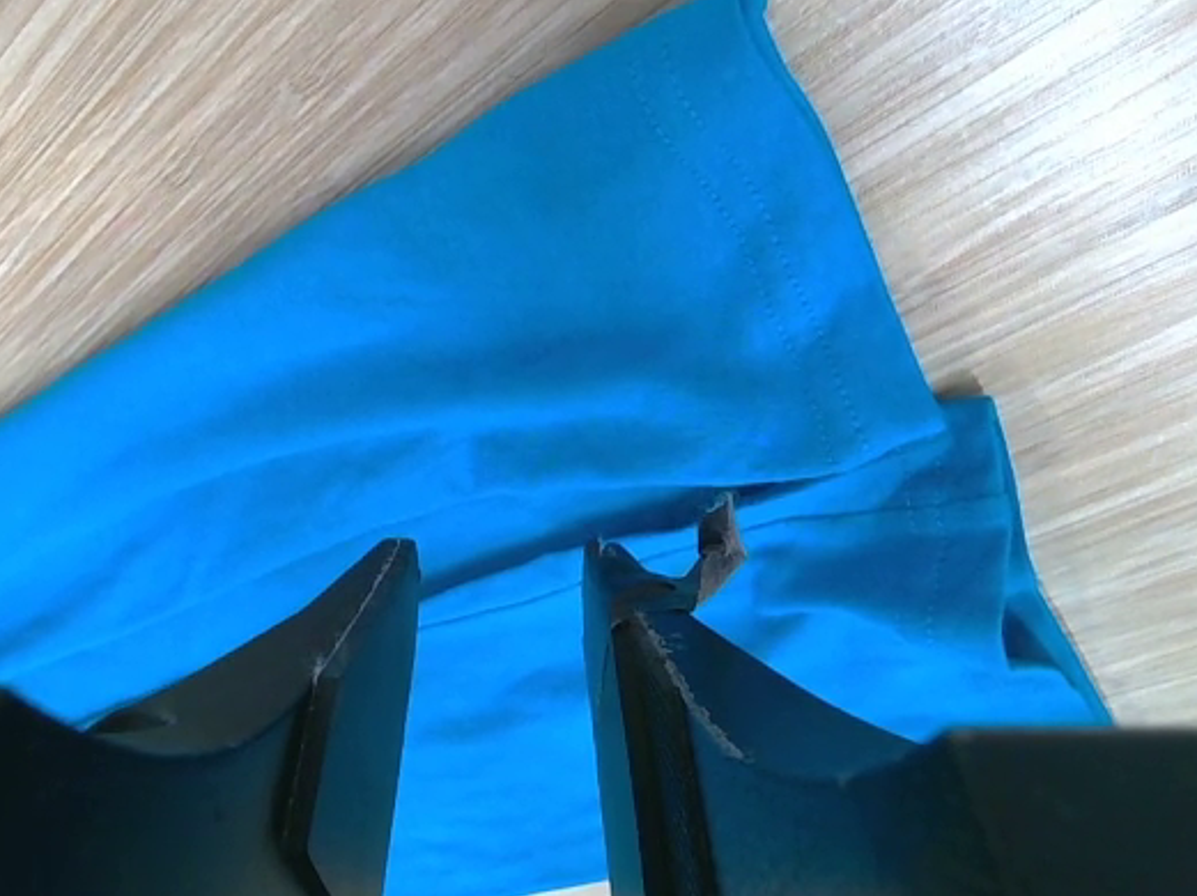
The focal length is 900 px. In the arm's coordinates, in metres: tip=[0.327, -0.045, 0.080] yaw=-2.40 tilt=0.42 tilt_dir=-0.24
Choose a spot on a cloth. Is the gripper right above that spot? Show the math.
Cloth: at (609, 313)
Going straight down, the gripper lands at: (569, 394)
Error right in the image ≈ 0.008 m
Error up in the image ≈ 0.018 m
Image right, in the arm's axes = (cos(yaw), sin(yaw)) = (cos(-2.40), sin(-2.40)) = (-0.737, -0.675)
Image up, in the arm's axes = (-sin(yaw), cos(yaw)) = (0.675, -0.737)
Move = error right × image right + error up × image up = 0.008 × (-0.737, -0.675) + 0.018 × (0.675, -0.737) = (0.006, -0.019) m
Goal = tip + move = (0.327, -0.045) + (0.006, -0.019) = (0.333, -0.064) m
Distance to move = √(0.006² + (-0.019)²) = 0.01992 m
Lined up (within 0.02 m)? 0.01992 < 0.02, so yes
